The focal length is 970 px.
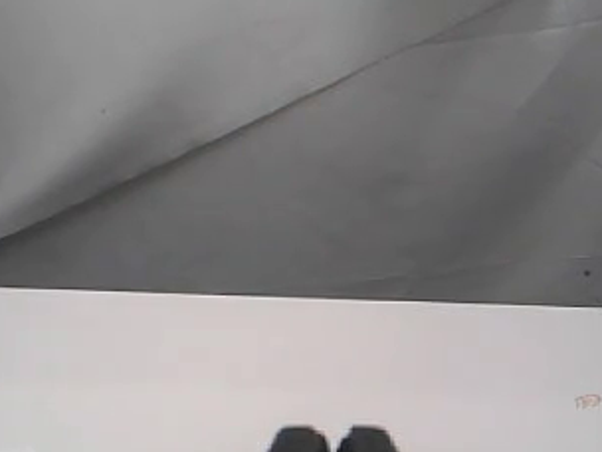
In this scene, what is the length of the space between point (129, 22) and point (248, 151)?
0.163 meters

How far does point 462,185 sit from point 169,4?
328 mm

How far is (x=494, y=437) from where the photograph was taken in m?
0.532

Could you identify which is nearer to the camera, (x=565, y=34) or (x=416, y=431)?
(x=416, y=431)

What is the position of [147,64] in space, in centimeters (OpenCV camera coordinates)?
(-14.6, -15.3, 94.2)

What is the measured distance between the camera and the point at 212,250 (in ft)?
3.314

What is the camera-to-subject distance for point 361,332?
661mm

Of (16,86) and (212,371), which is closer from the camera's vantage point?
(212,371)

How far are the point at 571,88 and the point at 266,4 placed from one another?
0.964ft

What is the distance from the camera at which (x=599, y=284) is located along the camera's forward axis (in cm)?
98.2

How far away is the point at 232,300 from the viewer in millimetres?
719

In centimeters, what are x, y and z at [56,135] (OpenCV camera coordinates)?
(-24.1, -8.8, 97.5)

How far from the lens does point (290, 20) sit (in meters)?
0.918

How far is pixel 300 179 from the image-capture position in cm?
97.2

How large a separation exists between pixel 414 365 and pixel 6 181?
1.800 feet

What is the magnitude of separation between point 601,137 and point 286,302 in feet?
1.288

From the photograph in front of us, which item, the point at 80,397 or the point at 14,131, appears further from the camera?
the point at 14,131

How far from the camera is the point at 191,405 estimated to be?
580mm

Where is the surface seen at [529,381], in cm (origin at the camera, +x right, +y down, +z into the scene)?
(13.9, 9.4, 58.7)

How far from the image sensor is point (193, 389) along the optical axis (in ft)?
1.961

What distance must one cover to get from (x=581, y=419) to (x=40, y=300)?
1.332 ft
